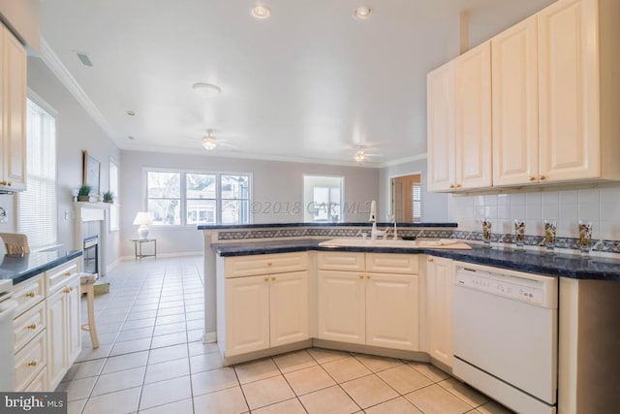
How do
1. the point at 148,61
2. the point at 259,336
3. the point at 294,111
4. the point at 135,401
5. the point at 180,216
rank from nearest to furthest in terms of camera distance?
the point at 135,401 → the point at 259,336 → the point at 148,61 → the point at 294,111 → the point at 180,216

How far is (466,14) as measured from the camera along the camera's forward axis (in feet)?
7.25

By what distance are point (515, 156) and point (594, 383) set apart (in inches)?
51.4

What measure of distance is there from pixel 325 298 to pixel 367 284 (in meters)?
0.38

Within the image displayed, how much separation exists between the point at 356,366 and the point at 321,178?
737 centimetres

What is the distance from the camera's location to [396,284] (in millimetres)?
2201

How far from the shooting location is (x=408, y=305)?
2.17m

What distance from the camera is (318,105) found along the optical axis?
13.5 feet

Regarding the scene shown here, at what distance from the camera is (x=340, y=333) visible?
2.34 m

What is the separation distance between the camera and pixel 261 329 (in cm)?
223

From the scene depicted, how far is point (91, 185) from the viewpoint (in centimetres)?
443

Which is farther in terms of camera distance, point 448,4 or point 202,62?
point 202,62

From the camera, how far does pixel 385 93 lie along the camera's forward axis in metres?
3.76

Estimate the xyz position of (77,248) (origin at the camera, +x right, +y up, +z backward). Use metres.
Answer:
(-3.10, -0.56, -3.81)

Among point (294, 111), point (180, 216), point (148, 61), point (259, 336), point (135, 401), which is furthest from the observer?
point (180, 216)

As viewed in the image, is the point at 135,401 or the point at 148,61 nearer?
the point at 135,401

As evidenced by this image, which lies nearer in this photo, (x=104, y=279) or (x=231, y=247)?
(x=231, y=247)

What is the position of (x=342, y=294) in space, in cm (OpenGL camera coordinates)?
(27, -71, -233)

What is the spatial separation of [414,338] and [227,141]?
549 cm

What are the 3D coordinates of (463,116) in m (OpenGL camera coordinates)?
(1.18, 0.69, -2.19)

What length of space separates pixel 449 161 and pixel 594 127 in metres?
0.87

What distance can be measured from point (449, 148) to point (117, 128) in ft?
18.7

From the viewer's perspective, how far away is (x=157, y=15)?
220 centimetres
